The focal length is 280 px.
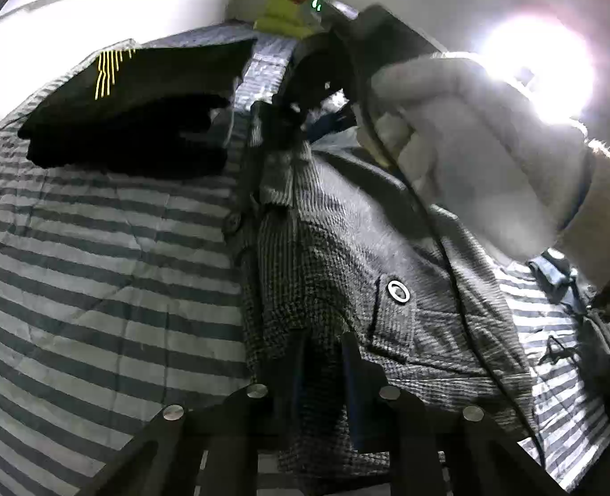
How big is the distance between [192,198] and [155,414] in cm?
16.2

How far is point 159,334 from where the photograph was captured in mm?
138

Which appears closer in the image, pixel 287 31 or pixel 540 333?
pixel 540 333

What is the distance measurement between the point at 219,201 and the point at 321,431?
0.597ft

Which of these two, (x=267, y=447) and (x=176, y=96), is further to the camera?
(x=176, y=96)

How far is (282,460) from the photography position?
0.335ft

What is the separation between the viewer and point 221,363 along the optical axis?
0.453 feet

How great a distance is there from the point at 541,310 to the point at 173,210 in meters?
0.44

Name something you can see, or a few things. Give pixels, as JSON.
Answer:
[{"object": "pocket snap", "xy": [398, 292]}]

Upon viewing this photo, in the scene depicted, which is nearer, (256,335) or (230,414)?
(230,414)

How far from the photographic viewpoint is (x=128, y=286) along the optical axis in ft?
0.49

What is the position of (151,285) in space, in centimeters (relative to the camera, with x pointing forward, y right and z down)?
(15.5, -9.9, 2.3)

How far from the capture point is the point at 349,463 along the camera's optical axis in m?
0.09

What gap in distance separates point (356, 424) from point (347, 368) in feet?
0.07

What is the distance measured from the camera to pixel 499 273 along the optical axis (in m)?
0.28

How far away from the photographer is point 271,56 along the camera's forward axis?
2.285ft

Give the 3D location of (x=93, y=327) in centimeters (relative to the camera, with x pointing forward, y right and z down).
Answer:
(12.4, -13.0, 4.6)

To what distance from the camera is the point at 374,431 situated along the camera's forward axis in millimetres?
63
